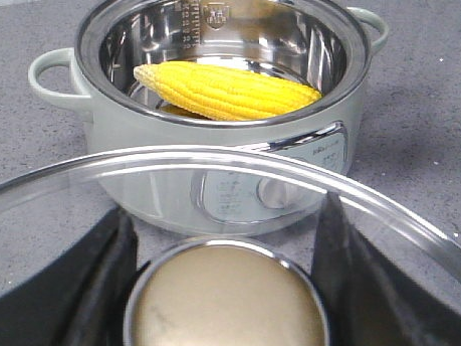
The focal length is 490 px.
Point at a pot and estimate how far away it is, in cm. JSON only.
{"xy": [242, 20], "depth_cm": 49.5}
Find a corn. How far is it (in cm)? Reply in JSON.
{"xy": [218, 93], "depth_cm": 41.8}
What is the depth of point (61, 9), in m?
0.70
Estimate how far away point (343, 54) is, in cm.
39.6
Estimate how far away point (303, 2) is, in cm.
45.8
